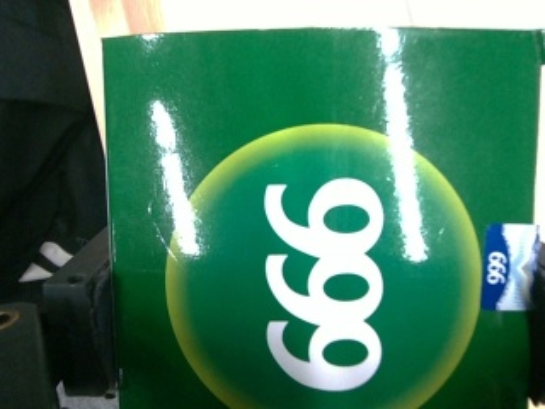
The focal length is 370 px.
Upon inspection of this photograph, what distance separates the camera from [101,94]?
0.250 meters

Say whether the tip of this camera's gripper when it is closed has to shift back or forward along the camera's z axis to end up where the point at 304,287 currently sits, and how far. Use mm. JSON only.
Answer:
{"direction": "back", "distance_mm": 46}

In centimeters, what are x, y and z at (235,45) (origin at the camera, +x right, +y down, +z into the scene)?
(-0.6, -2.7, 6.3)

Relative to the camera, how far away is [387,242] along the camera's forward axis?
6.6 centimetres

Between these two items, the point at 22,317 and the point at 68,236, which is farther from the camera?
the point at 68,236

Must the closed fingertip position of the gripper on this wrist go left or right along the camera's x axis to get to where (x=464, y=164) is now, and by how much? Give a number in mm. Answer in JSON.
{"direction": "right", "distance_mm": 25}

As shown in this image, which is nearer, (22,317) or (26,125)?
(22,317)

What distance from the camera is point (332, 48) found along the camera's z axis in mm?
62

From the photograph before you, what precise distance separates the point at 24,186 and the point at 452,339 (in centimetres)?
32.1

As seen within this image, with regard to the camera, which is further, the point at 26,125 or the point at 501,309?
the point at 26,125

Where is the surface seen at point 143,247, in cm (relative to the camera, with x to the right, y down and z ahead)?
(-2.3, 0.8, 6.7)

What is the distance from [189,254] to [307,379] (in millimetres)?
32

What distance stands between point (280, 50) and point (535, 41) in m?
0.044

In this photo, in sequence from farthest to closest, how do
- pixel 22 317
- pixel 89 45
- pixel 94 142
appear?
1. pixel 94 142
2. pixel 89 45
3. pixel 22 317

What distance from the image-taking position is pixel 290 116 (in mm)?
64

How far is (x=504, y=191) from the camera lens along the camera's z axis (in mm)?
66

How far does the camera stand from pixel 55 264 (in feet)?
1.187

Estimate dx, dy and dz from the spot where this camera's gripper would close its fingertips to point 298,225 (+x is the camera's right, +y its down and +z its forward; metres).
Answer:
(-0.004, -0.003, -0.047)

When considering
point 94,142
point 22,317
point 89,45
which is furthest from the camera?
point 94,142

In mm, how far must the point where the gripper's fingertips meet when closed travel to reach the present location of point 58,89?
255

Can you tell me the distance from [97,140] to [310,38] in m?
0.307

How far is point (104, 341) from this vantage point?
6.8cm

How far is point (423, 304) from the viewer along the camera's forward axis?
67 millimetres

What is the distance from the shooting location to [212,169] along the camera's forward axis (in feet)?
0.213

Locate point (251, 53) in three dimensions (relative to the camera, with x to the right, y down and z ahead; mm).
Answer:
(-4, -26, 63)
